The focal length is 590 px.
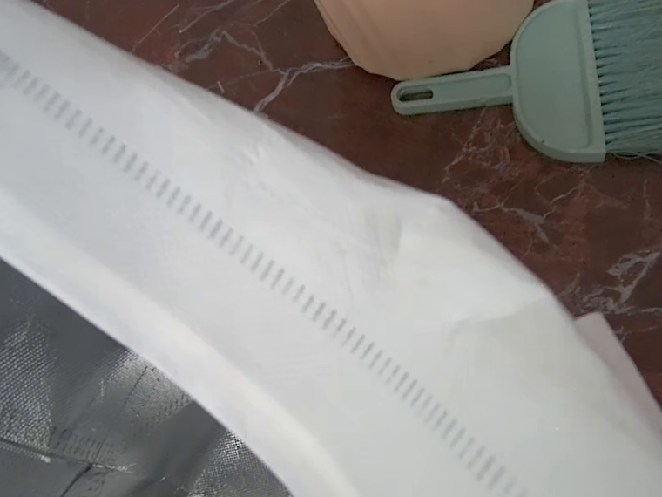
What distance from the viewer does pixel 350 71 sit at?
445 millimetres

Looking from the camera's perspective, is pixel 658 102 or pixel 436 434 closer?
pixel 436 434

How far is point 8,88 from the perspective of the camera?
9.8 centimetres

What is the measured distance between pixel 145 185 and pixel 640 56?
1.224ft

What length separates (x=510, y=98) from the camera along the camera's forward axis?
0.39m

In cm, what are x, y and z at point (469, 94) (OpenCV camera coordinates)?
(9.5, -9.3, 40.2)

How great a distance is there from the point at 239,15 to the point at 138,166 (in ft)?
1.44

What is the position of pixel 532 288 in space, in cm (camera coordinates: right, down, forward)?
(3.0, 0.6, 8.5)

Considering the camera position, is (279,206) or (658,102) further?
(658,102)

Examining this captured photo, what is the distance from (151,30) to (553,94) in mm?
323

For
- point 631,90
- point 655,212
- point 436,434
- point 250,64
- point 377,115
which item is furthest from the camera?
point 250,64

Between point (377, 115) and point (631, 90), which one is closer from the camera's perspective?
point (631, 90)

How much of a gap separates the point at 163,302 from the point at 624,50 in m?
0.38

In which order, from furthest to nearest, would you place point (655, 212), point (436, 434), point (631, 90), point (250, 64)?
1. point (250, 64)
2. point (631, 90)
3. point (655, 212)
4. point (436, 434)

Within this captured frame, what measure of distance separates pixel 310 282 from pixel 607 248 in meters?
0.30

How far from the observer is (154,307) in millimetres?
86

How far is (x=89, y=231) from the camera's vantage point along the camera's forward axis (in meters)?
0.09

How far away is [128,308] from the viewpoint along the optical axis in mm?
86

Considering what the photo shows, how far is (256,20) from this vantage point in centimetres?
49.5

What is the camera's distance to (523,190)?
0.36 meters

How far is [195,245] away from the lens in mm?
89

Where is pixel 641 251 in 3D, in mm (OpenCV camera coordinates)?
(180, 2, 325)

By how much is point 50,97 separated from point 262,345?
0.158ft
